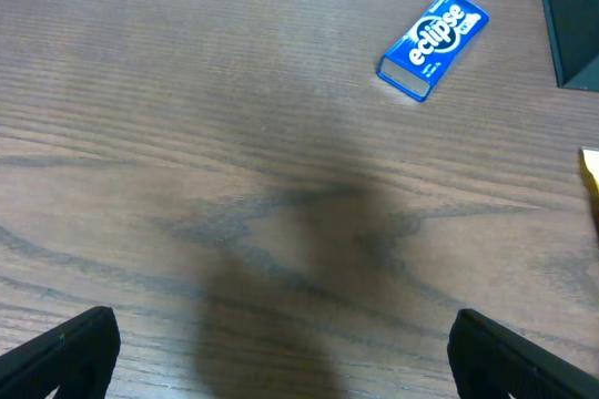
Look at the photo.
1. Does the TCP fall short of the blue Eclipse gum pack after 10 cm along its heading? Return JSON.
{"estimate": true}
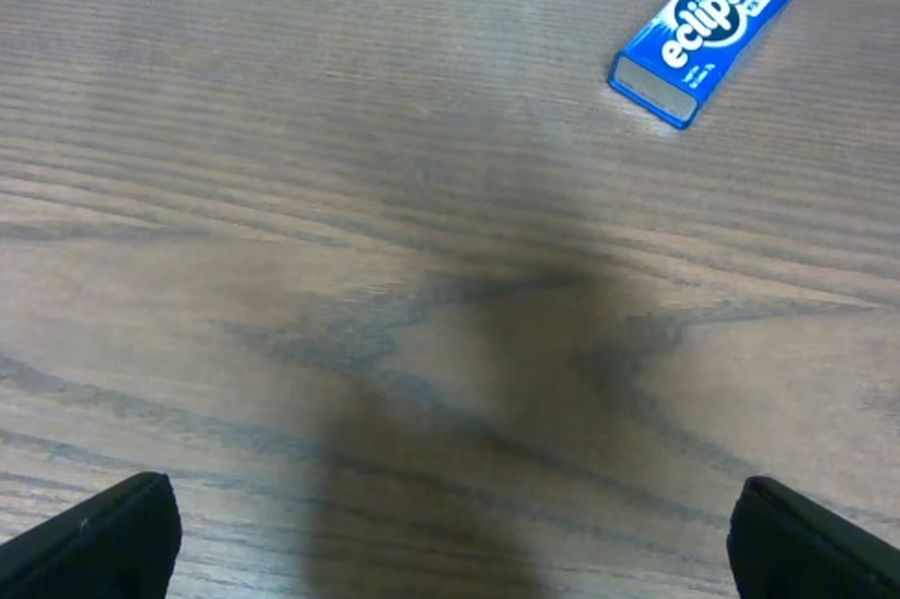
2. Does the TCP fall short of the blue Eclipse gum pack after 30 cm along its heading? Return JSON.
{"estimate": false}
